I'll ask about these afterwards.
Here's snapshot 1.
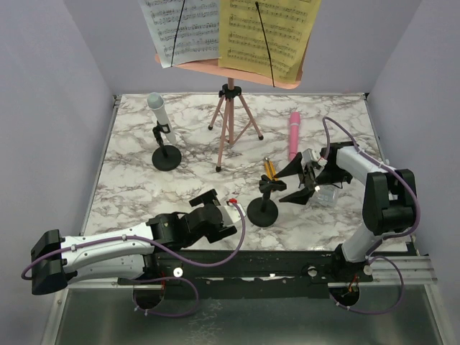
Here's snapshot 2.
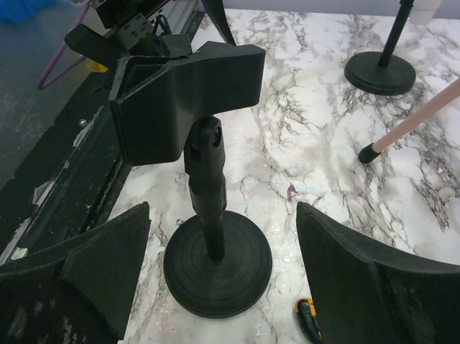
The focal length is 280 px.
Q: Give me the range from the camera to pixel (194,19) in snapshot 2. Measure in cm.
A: The distance from the camera to pixel (194,19) in snapshot 2 is 64.1 cm.
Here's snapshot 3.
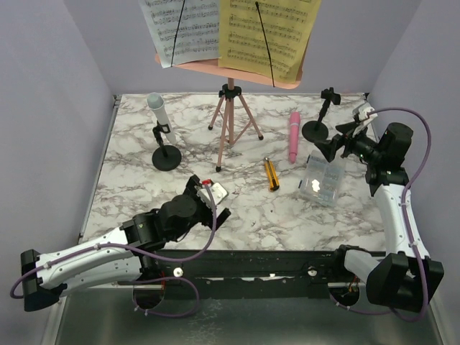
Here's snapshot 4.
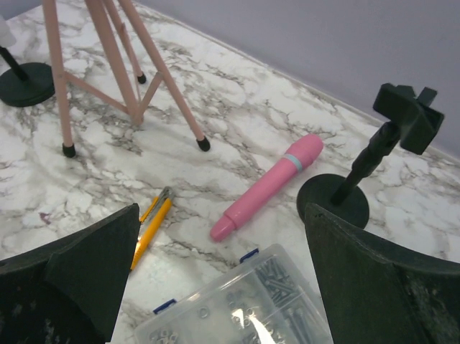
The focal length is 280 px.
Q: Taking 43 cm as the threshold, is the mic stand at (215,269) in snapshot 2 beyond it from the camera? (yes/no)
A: no
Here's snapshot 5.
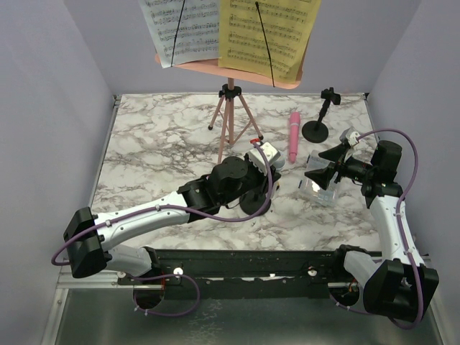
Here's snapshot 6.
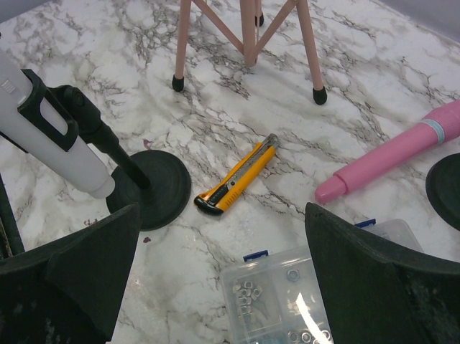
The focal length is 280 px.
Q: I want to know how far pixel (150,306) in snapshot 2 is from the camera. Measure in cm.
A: The distance from the camera to pixel (150,306) in snapshot 2 is 26.5 cm.
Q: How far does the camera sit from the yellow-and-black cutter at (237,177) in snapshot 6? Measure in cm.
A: The camera's distance to the yellow-and-black cutter at (237,177) in snapshot 6 comes out to 36.5 cm.
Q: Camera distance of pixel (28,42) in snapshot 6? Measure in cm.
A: Along the camera's viewing axis, pixel (28,42) in snapshot 6 is 58.0 cm out.
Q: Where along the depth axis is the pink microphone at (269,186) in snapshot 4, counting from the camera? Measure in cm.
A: The camera is separated from the pink microphone at (269,186) in snapshot 4 by 41.9 cm.
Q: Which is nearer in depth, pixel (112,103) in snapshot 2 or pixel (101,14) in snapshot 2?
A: From the camera's viewpoint, the closer of pixel (112,103) in snapshot 2 and pixel (101,14) in snapshot 2 is pixel (112,103) in snapshot 2.
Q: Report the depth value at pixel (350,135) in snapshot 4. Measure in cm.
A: Along the camera's viewing axis, pixel (350,135) in snapshot 4 is 51.8 cm out.
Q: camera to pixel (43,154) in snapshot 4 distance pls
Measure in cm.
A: Seen from the camera, pixel (43,154) in snapshot 4 lies at a depth of 47.6 cm.
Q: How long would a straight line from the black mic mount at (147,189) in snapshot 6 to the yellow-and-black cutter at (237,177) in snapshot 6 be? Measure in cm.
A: From the black mic mount at (147,189) in snapshot 6 to the yellow-and-black cutter at (237,177) in snapshot 6 it is 11.8 cm.
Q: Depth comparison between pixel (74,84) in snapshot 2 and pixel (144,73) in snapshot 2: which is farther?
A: From the camera's viewpoint, the farther of pixel (74,84) in snapshot 2 and pixel (144,73) in snapshot 2 is pixel (74,84) in snapshot 2.
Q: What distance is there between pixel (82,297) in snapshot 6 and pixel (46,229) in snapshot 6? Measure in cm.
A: Going straight from pixel (82,297) in snapshot 6 to pixel (46,229) in snapshot 6 covers 35.0 cm.
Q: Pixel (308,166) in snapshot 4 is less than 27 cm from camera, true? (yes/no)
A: no
